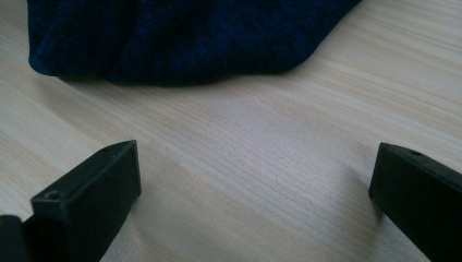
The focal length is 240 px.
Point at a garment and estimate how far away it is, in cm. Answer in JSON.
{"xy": [180, 37], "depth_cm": 11.8}
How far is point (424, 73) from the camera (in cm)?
12.6
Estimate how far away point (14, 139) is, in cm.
11.0
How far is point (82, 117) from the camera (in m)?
0.115
